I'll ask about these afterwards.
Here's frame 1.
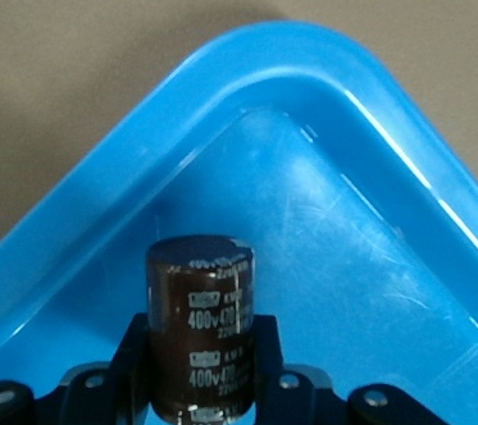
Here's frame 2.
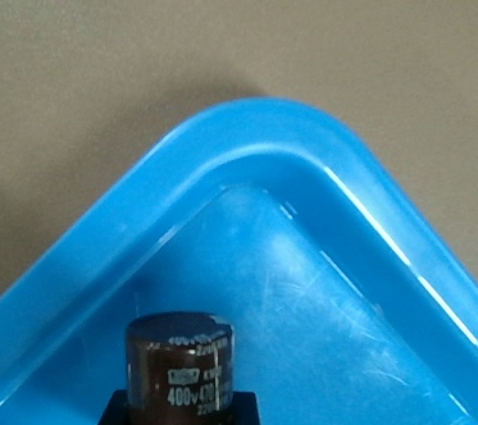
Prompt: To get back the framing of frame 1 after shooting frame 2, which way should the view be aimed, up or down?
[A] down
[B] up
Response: [A]

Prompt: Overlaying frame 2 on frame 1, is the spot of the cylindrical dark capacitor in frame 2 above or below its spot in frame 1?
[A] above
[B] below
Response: [B]

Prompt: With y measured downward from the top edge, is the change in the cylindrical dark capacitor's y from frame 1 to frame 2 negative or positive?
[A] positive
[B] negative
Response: [A]

